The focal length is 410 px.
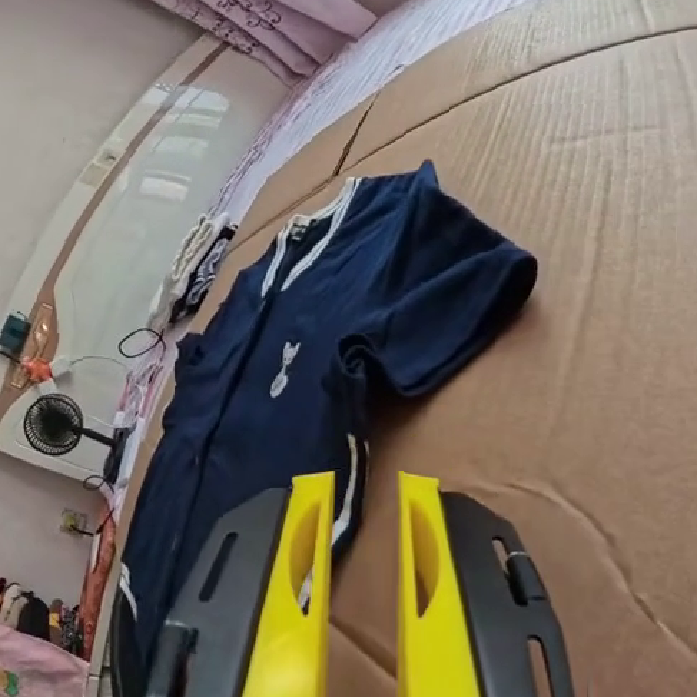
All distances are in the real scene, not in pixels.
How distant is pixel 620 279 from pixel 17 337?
3.01 m

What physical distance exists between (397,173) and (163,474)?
2.719 ft

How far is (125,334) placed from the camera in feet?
8.11

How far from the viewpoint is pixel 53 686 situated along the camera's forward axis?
1.40 metres

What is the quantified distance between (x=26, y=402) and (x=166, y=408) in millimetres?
1883

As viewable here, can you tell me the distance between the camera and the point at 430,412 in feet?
1.11

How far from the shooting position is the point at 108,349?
2413 millimetres

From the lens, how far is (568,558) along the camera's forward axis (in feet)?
0.63

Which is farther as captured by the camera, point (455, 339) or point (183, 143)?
point (183, 143)

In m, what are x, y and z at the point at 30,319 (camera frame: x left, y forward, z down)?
(2.040, 2.241, -0.349)

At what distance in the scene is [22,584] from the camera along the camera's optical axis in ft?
7.10

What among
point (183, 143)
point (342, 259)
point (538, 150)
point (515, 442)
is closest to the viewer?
point (515, 442)

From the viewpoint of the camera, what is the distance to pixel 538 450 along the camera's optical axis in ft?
0.81

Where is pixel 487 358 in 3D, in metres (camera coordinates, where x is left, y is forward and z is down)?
(-0.112, 0.322, 0.004)

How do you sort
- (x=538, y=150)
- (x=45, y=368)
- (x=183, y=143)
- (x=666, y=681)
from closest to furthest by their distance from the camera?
(x=666, y=681), (x=538, y=150), (x=45, y=368), (x=183, y=143)

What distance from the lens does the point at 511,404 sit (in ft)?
0.93

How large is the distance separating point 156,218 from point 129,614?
255.8 cm

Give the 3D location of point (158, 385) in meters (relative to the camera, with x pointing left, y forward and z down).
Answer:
(0.860, 1.742, 0.125)

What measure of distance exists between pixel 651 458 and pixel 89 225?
312.3cm

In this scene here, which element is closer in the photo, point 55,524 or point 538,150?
point 538,150

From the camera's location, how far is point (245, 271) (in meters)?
1.16

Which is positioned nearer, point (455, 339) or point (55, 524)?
point (455, 339)

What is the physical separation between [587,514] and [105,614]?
2.36m
